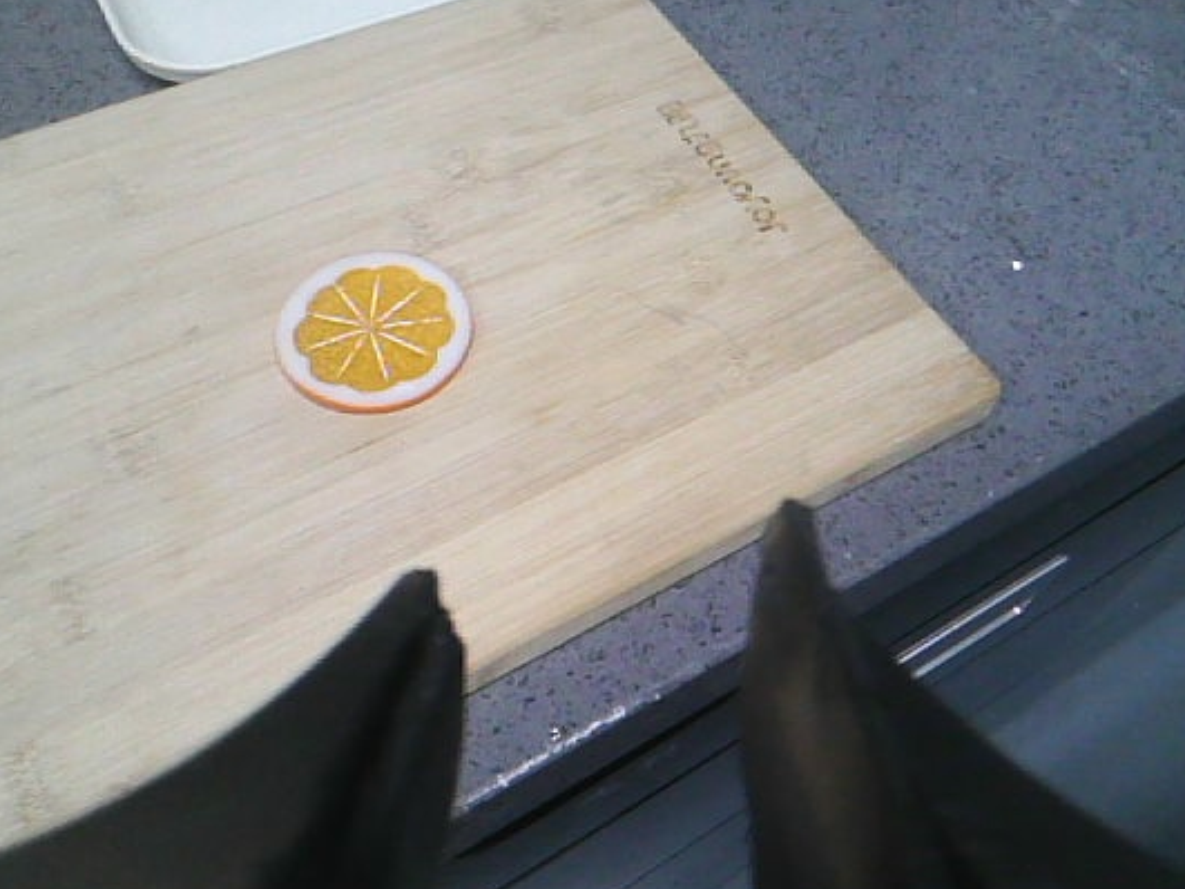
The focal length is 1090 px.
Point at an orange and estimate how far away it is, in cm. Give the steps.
Location: (376, 329)
Endpoints: (277, 332), (469, 332)
Apparent size = 469 - 277 = 192 px
Physical size ≈ 5.6 cm
Distance = focal length * physical size / apparent size = 1090 * 5.6 / 192 = 31.8 cm
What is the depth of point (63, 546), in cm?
28.6
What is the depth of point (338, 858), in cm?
8.0
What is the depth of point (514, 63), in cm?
40.1
